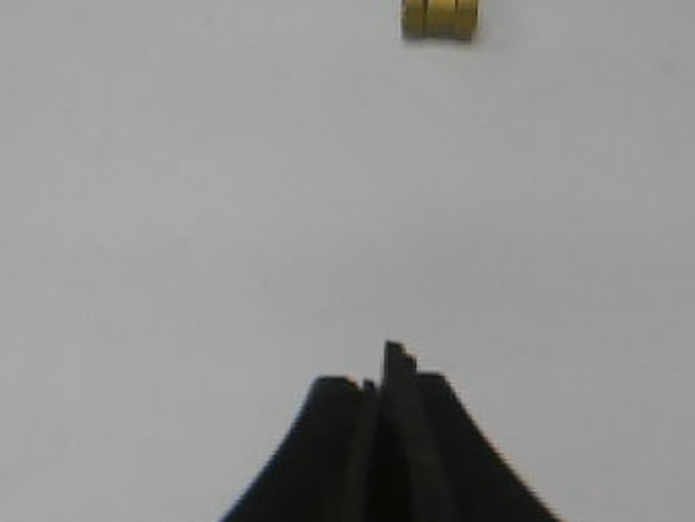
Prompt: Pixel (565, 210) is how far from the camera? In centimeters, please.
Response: About 40.6 centimeters.

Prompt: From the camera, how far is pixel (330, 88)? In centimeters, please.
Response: About 44.3 centimeters.

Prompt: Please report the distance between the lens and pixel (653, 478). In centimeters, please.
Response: About 33.8 centimeters.

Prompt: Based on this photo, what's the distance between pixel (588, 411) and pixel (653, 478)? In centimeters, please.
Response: About 3.1 centimeters.

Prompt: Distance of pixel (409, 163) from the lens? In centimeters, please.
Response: About 41.8 centimeters.

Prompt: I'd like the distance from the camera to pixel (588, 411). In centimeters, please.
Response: About 35.2 centimeters.

